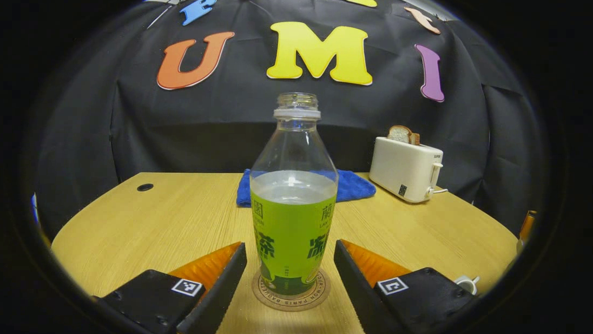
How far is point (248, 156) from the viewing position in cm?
49.5

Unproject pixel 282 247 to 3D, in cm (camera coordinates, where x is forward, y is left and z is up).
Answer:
(10.3, 0.9, -6.0)

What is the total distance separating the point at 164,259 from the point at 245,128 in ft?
1.358

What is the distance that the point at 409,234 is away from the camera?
221 millimetres

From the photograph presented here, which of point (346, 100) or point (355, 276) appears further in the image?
point (346, 100)

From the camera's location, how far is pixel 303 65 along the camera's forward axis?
43.8 cm

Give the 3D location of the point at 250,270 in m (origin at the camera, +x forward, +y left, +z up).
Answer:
(0.163, 0.052, -0.137)

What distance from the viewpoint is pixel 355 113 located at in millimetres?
485

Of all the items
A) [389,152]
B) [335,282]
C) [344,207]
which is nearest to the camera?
[335,282]

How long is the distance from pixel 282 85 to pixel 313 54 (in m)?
0.162

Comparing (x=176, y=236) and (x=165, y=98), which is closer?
(x=176, y=236)

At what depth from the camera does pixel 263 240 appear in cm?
10.8

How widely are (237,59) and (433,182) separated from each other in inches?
26.33

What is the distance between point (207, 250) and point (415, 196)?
42.7 centimetres

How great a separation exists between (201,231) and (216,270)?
0.153m

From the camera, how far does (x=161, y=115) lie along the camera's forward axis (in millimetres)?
416

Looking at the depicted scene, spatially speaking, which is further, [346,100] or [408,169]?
[346,100]

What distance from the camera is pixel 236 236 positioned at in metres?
0.220

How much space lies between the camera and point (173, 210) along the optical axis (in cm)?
25.3

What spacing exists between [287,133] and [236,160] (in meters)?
0.428

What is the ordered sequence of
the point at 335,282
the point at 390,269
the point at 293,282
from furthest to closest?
the point at 335,282 → the point at 293,282 → the point at 390,269

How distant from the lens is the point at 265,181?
0.101 m

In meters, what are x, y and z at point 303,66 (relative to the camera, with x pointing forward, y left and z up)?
(0.439, -0.026, 0.344)
